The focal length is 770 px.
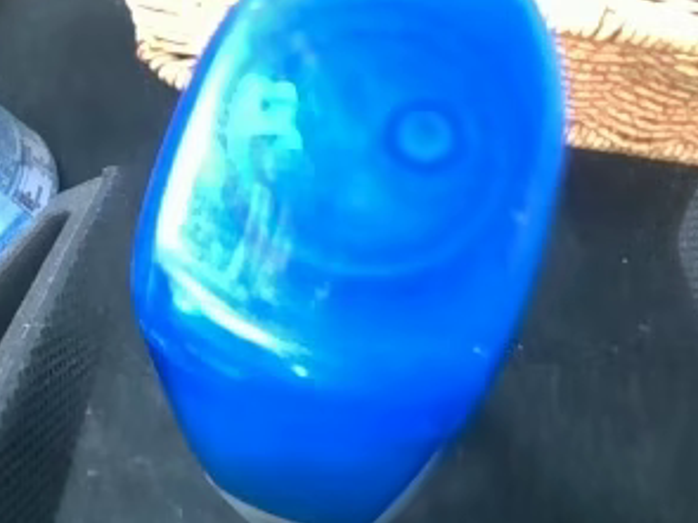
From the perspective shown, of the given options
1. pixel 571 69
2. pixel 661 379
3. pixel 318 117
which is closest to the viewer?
pixel 318 117

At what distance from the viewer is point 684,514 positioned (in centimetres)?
20.4

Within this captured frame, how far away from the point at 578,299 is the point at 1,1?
20.9cm

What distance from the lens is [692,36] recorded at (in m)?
0.17

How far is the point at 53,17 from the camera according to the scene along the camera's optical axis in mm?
250

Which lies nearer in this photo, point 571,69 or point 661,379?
point 571,69

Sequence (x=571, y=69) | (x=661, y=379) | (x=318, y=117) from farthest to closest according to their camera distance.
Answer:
(x=661, y=379) > (x=571, y=69) > (x=318, y=117)

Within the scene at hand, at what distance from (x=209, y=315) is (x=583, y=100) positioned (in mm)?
163

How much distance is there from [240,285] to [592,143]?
18.6cm

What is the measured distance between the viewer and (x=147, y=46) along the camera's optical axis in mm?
234

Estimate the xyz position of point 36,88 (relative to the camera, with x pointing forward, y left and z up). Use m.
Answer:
(0.243, 0.100, 0.055)

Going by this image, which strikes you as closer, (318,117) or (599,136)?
(318,117)

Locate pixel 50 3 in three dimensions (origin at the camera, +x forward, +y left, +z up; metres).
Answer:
(0.252, 0.099, 0.086)

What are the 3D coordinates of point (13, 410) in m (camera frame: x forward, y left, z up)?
(0.084, 0.037, -0.016)

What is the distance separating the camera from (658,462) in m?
0.21

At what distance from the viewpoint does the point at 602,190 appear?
0.23 m

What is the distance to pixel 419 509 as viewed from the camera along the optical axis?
0.678 feet

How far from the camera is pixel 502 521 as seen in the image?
0.20 m

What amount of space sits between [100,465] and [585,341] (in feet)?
0.46

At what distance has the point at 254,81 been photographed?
2.80 inches

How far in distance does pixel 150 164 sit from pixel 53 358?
0.15 metres

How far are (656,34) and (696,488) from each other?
4.71 inches
